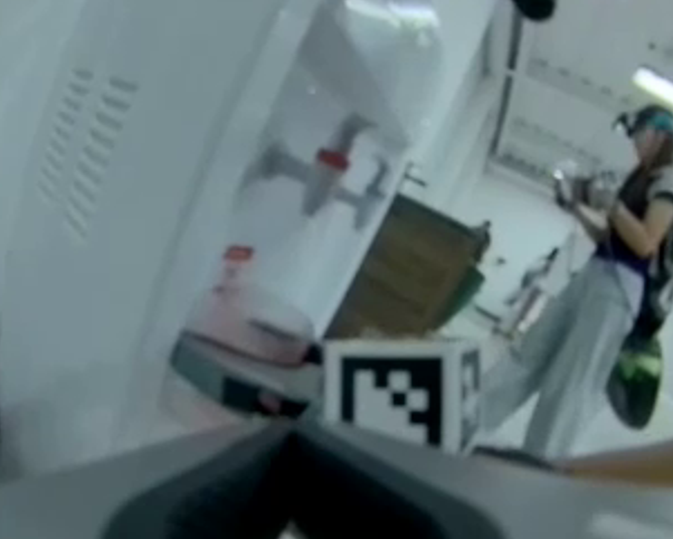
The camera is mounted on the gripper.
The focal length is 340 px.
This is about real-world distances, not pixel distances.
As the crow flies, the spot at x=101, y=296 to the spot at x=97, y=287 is 8mm.
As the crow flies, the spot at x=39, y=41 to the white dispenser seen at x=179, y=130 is 302mm.
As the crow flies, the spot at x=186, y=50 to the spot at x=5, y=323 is 401mm.
